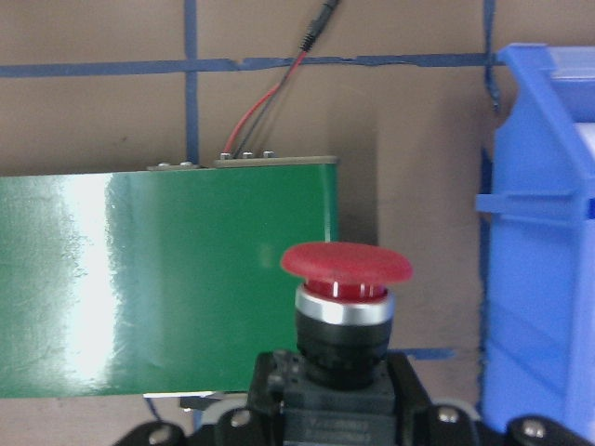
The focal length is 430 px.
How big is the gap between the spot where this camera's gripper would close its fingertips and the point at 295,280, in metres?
0.13

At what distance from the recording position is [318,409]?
12.1 centimetres

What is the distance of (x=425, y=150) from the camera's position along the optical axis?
350mm

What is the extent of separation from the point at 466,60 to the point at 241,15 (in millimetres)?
184

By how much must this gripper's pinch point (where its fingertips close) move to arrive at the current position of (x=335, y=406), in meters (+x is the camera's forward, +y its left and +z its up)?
(-0.038, 0.002, 0.007)

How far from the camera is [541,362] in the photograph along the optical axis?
26.8 cm

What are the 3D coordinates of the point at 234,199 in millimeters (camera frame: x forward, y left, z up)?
(284, 45, 14)

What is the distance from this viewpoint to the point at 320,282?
0.434 ft

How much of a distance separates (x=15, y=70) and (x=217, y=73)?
16.5cm

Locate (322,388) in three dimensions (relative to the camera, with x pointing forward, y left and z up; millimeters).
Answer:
(125, -6, -49)

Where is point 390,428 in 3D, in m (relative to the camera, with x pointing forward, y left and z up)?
(0.113, -0.023, -0.055)

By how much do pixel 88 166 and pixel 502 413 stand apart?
380 mm

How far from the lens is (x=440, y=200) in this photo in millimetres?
353

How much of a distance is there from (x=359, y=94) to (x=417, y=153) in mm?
68

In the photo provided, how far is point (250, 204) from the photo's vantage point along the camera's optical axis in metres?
0.28

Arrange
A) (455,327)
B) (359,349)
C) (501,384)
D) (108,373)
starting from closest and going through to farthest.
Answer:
(359,349) → (108,373) → (501,384) → (455,327)

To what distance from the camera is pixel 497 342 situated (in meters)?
0.34

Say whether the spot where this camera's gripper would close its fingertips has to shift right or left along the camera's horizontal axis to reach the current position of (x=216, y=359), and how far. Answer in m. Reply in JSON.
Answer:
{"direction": "left", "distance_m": 0.070}

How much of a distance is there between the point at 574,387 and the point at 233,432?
208 millimetres

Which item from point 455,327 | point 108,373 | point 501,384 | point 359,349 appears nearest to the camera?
point 359,349

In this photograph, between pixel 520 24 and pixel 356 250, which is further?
pixel 520 24

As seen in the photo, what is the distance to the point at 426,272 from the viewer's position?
357 mm

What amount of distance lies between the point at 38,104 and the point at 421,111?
12.28 inches

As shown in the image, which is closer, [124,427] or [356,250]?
[356,250]

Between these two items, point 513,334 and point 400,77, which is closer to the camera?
point 513,334

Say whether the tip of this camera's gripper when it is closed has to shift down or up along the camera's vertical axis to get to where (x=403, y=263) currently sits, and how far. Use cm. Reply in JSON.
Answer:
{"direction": "up", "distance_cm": 4.6}

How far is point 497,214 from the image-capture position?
33.2 cm
